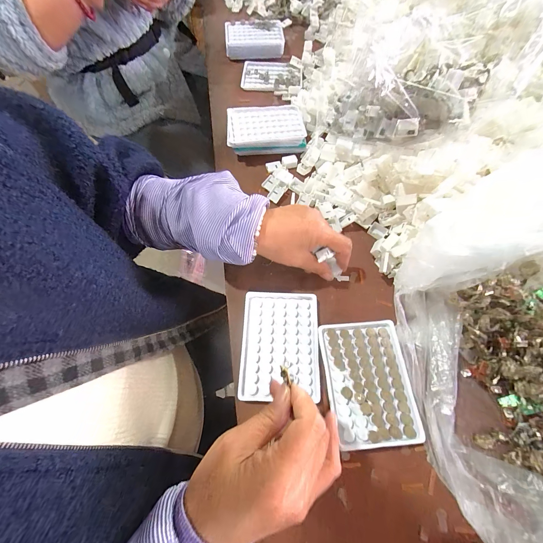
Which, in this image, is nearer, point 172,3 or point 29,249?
point 29,249

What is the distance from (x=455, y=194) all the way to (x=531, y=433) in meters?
0.27

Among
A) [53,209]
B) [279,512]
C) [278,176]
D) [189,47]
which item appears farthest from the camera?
[189,47]

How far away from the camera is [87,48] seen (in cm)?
58.9

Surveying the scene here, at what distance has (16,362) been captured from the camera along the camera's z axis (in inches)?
6.65

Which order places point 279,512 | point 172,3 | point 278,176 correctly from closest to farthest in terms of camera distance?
1. point 279,512
2. point 278,176
3. point 172,3

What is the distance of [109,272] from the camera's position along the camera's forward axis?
22.6cm

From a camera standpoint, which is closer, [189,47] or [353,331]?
[353,331]

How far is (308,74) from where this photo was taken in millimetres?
547

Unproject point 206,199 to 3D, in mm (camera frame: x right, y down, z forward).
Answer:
(-76, -85, 289)

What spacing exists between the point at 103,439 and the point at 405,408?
0.987ft

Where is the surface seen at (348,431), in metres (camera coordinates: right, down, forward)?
(0.083, 0.172, 0.267)

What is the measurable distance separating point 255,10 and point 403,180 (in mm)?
725

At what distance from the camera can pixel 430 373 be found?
10.83 inches

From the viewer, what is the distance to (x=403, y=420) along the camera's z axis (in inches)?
10.66

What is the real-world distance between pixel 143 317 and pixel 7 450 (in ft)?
0.41

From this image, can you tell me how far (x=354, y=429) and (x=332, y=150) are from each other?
390 millimetres

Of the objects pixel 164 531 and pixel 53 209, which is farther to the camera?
pixel 53 209

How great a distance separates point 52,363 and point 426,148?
465 mm

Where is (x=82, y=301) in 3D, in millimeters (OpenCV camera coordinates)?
(-155, 25, 202)

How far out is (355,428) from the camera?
0.879 feet

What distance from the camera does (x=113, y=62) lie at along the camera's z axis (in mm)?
622

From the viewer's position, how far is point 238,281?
13.74 inches
